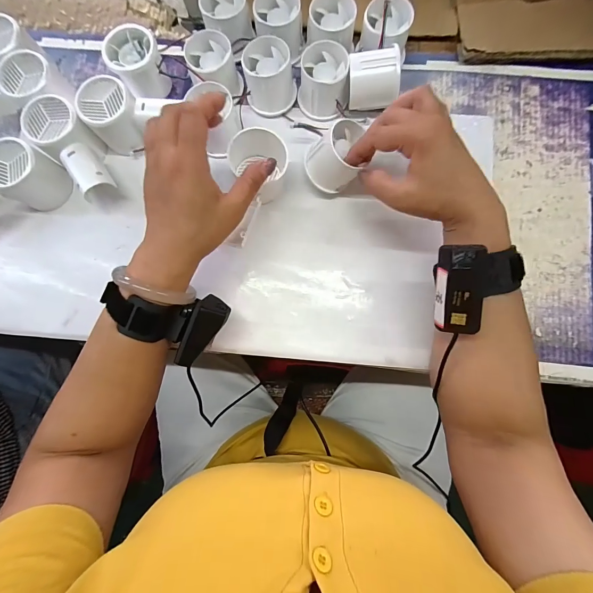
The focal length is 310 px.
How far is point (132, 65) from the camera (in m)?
0.33
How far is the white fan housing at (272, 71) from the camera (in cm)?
34.2
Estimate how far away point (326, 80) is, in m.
0.32
